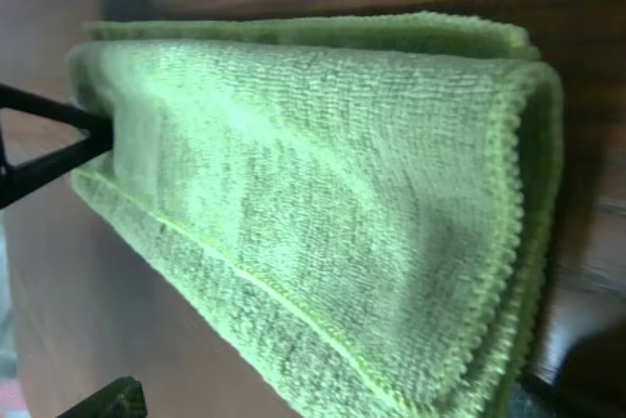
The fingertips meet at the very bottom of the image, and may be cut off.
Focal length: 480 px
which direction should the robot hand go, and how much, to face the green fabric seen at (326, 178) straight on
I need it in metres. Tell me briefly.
It needs 0.002 metres right and 0.031 metres up.
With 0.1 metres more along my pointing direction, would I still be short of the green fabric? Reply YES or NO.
NO
